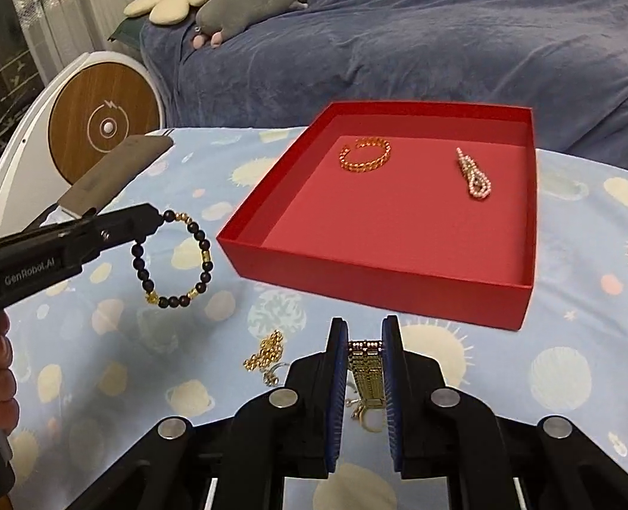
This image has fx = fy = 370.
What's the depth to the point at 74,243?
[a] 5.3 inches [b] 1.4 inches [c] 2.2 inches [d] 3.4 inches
a
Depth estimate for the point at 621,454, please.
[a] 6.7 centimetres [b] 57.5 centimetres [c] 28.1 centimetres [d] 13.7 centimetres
d
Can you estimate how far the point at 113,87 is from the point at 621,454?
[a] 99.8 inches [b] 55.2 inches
b
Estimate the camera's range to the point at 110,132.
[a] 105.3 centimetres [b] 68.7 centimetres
a
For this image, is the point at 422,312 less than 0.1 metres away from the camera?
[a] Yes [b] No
b
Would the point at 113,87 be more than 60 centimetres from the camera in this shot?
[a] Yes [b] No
a
